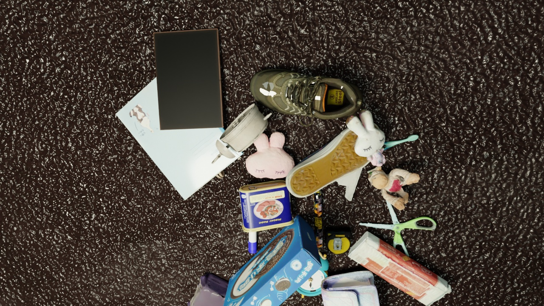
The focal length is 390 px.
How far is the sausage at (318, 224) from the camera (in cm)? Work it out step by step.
Edge pixels: (317, 191), (319, 251)
Actual span across the line of sight ≈ 13.7 cm
Apparent span = √((319 − 317)² + (251 − 191)²) = 60 px
Depth = focal length × actual span / apparent span = 390 × 13.7 / 60 = 89.0 cm
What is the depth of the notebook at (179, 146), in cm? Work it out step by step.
Edge pixels: (142, 88), (214, 177)
Actual span across the line of sight ≈ 25.5 cm
Apparent span = √((214 − 142)² + (177 − 88)²) = 114 px
Depth = focal length × actual span / apparent span = 390 × 25.5 / 114 = 87.2 cm
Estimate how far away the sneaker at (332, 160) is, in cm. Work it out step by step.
Edge pixels: (288, 189), (357, 137)
Actual span across the line of sight ≈ 18.5 cm
Apparent span = √((357 − 288)² + (189 − 137)²) = 86 px
Depth = focal length × actual span / apparent span = 390 × 18.5 / 86 = 83.9 cm
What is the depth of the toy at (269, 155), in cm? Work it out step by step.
Edge pixels: (245, 162), (294, 162)
Actual span across the line of sight ≈ 10.8 cm
Apparent span = 294 − 245 = 49 px
Depth = focal length × actual span / apparent span = 390 × 10.8 / 49 = 86.0 cm
